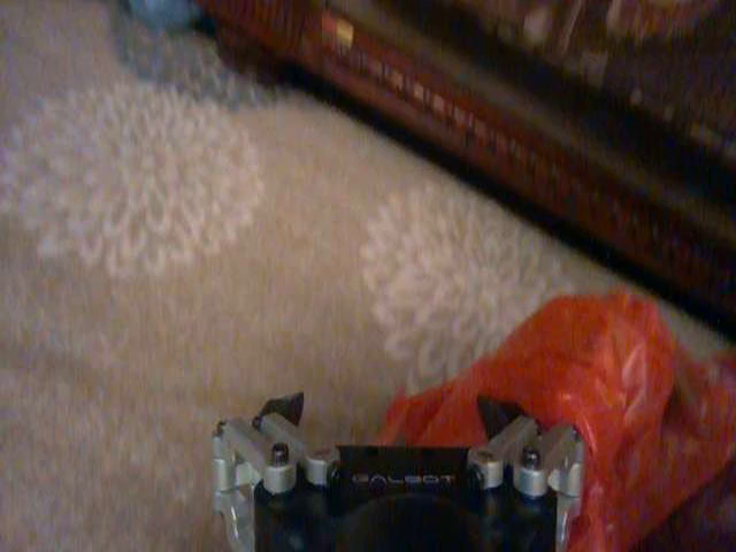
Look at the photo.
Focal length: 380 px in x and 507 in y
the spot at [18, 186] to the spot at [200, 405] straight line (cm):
31.9
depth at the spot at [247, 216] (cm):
55.8
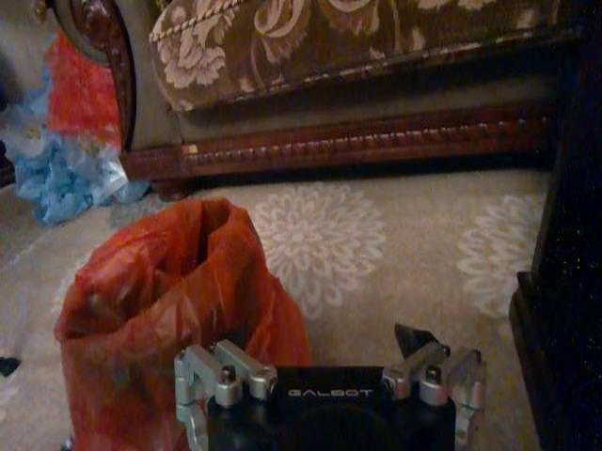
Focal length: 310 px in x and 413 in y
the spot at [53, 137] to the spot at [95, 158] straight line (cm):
15.3
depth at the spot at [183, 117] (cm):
93.4
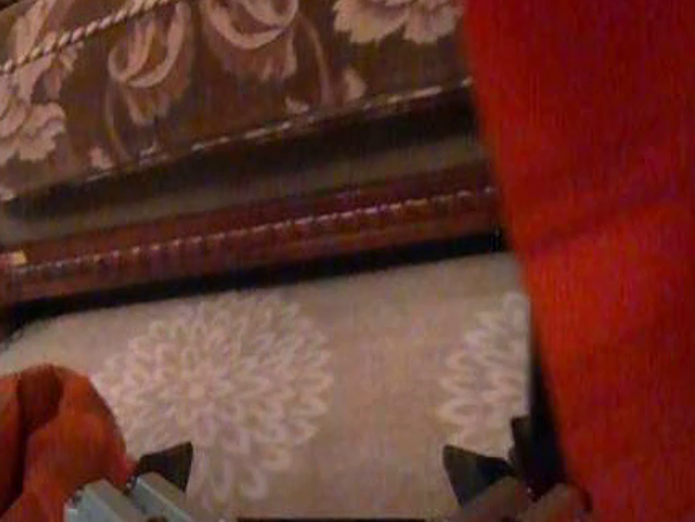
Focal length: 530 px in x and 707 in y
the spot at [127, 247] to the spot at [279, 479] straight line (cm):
45.0
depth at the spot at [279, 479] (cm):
69.7
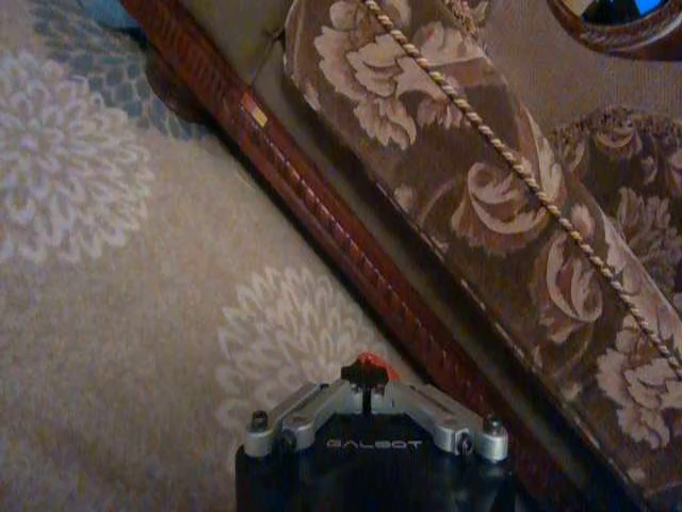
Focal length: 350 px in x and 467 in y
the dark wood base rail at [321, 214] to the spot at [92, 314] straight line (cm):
40.2
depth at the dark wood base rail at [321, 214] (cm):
71.0
